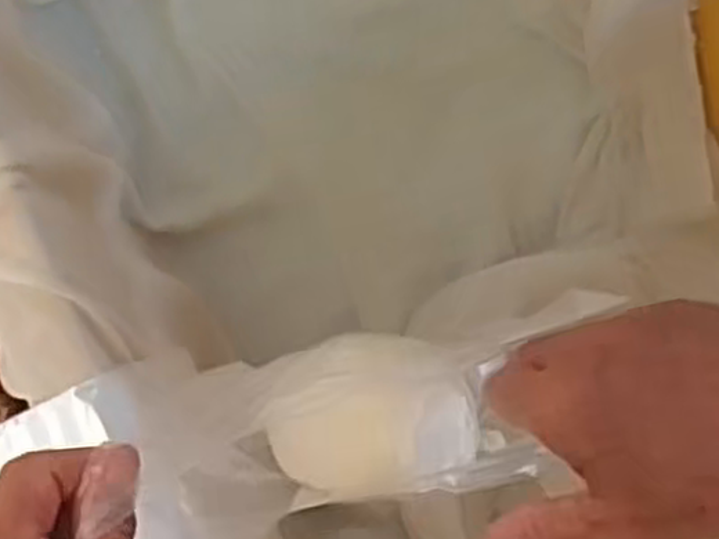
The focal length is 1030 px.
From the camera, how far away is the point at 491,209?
2.372ft

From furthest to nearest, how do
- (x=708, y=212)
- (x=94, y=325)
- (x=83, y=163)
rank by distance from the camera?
(x=708, y=212) → (x=83, y=163) → (x=94, y=325)

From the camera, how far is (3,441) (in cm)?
42.7

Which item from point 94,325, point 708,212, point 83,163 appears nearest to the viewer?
point 94,325

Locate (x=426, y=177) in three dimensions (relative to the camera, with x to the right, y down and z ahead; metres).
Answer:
(0.044, -0.064, 0.721)

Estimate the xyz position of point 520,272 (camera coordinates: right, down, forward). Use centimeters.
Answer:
(10.2, 0.2, 68.8)

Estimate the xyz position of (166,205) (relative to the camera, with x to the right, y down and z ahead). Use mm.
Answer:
(-135, -45, 702)

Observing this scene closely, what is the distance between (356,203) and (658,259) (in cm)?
19.9

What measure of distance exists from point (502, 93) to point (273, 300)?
212mm

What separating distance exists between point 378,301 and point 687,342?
15.28 inches

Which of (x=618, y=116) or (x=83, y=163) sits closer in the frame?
(x=83, y=163)

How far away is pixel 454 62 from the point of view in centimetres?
71.9

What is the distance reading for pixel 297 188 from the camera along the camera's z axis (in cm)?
71.3

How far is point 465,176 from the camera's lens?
722 millimetres

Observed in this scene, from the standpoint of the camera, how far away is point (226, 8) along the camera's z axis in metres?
0.72

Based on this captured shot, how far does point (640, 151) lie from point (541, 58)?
0.09 metres

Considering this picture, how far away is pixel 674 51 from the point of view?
2.202 feet

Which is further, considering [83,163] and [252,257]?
[252,257]

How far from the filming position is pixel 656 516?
319 millimetres

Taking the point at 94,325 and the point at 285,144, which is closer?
the point at 94,325

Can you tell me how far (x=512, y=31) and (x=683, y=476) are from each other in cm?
46.0

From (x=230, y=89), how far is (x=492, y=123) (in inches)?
7.18

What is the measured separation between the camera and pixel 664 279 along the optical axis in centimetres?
70.2
